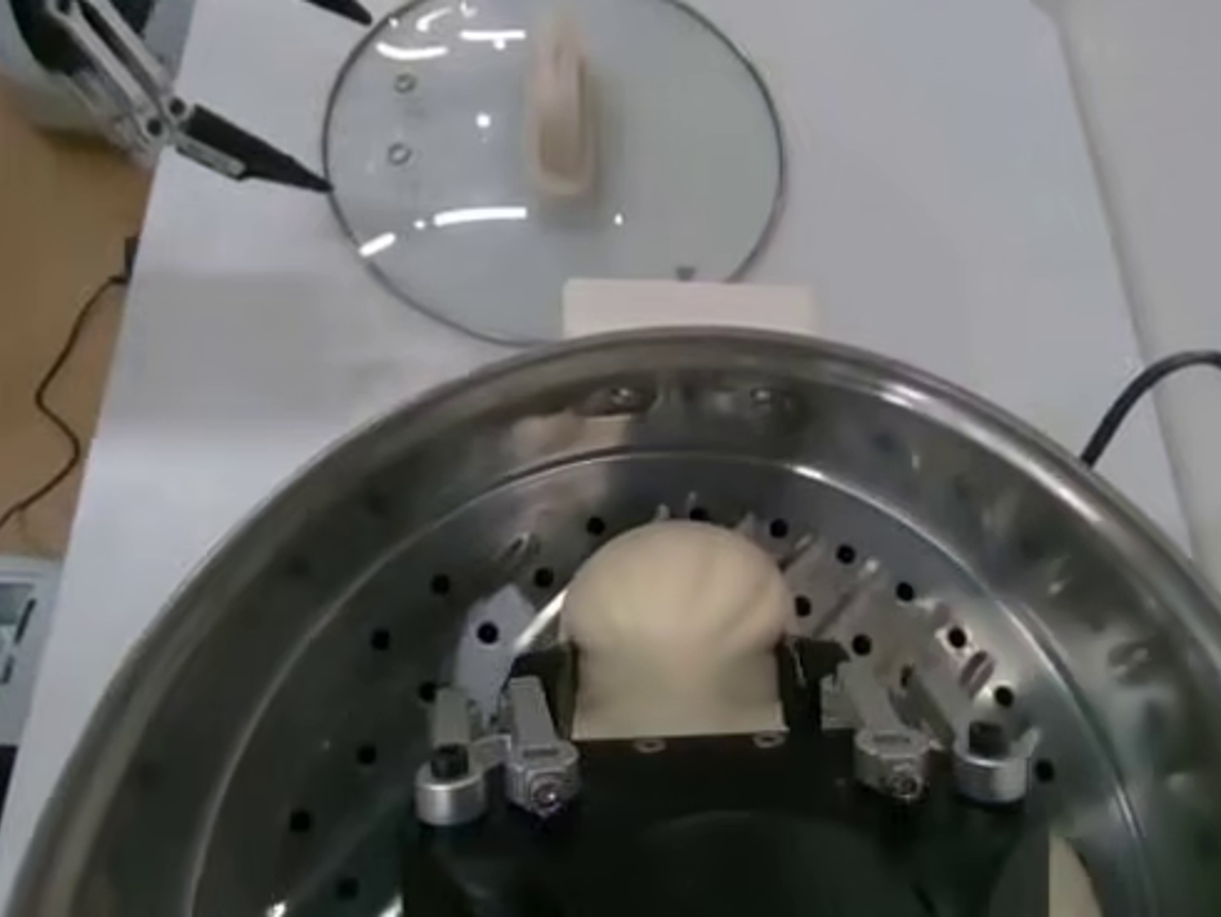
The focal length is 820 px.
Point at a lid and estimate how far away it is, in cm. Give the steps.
Location: (477, 242)
Opposite edges: (327, 170), (783, 170)
Apparent size = 783 − 327 = 456 px
True size ≈ 27.5 cm
Depth = focal length × true size / apparent size = 820 × 27.5 / 456 = 49.5 cm
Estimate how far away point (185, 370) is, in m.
0.445
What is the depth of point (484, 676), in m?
0.255
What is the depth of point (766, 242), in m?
0.489
